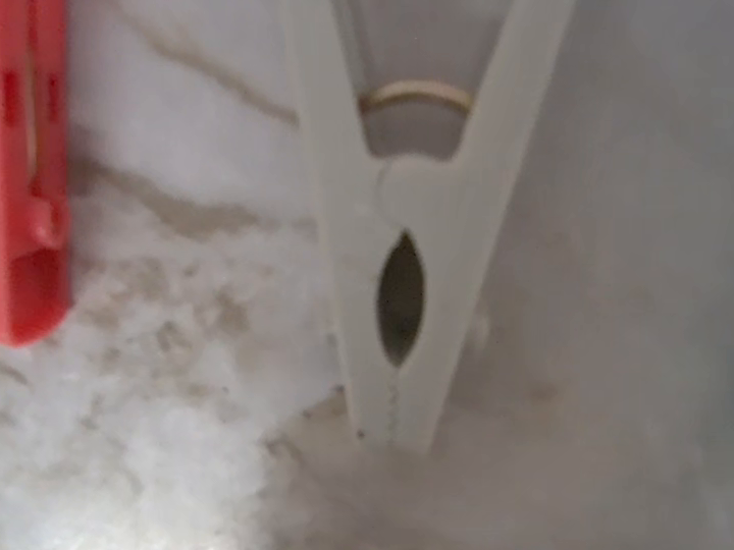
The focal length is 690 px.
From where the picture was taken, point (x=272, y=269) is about 3.1 in away.
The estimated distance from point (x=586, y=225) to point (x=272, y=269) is 1.3 in.
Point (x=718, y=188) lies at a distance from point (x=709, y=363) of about 0.7 in.
